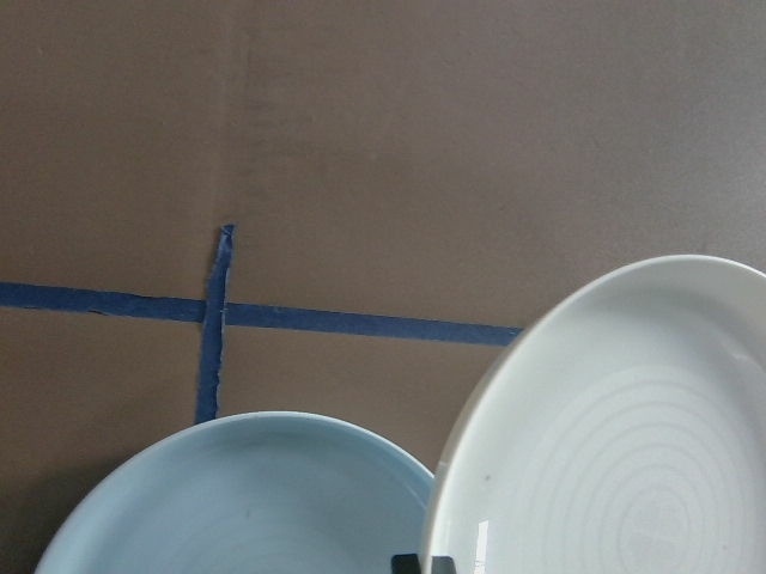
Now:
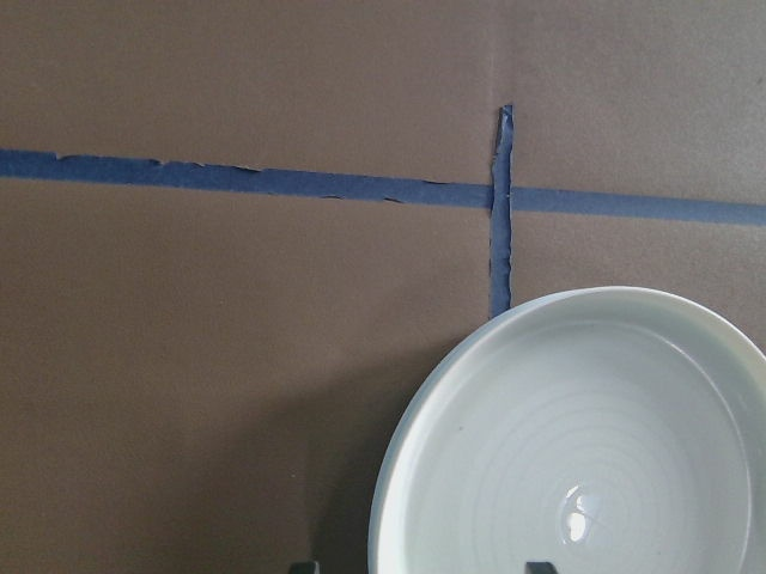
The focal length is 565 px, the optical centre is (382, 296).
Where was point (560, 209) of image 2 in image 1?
[277, 326]
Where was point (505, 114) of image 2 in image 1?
[224, 233]
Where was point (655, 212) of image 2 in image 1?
[378, 330]
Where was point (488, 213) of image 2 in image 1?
[200, 327]
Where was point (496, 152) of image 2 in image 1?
[211, 269]
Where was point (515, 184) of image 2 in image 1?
[230, 300]
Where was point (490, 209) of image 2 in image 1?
[201, 324]
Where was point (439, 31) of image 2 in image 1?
[164, 154]
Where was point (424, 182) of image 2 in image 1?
[133, 296]
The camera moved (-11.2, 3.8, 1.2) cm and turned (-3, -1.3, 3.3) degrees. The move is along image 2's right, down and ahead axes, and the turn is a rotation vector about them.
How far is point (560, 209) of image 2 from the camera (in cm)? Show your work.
Match in image 1: (277, 326)
Lens distortion: small
With the camera's turn undone = (277, 326) rotated by (3, 1.3, -3.3) degrees = (291, 302)
Shift in x = 291 - 560 = -269 px
Pixels from centre = 291 - 382 = -91 px
Depth = (focal length * move right - pixels from centre * move ahead) / shift = (565 * (-11.2) - (-91) * 1.2) / (-269) = (-6328 - (-109.2)) / (-269) = -6218.8 / (-269) = 23.1 cm
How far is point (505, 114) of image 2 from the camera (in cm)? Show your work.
Match in image 1: (224, 233)
Lens distortion: small
With the camera's turn undone = (224, 233) rotated by (3, 1.3, -3.3) degrees = (233, 212)
Shift in x = 233 - 505 = -272 px
Pixels from centre = 233 - 382 = -149 px
Depth = (focal length * move right - pixels from centre * move ahead) / shift = (565 * (-11.2) - (-149) * 1.2) / (-272) = (-6328 - (-178.8)) / (-272) = -6149.2 / (-272) = 22.6 cm
